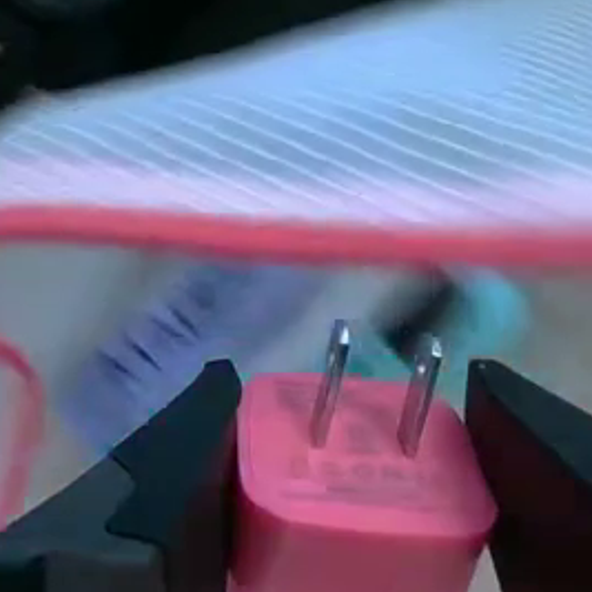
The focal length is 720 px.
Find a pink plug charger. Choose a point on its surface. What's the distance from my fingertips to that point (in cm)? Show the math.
Where the fingertips would meet: at (362, 399), depth ≈ 10.9 cm
Pink plug charger: at (366, 511), depth ≈ 7.7 cm
Ahead = object depth - fingertip depth = 7.7 - 10.9 = -3.2 cm
Right of the fingertips ≈ -0.3 cm
Down from the fingertips ≈ 0.7 cm
Total distance = sqrt(ahead^2 + right^2 + down^2) = sqrt((-3.2)^2 + (-0.3)^2 + 0.7^2) = 3.3 cm
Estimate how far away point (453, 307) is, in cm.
22.6
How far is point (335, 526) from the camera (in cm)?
7.4
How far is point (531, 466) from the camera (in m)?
0.079
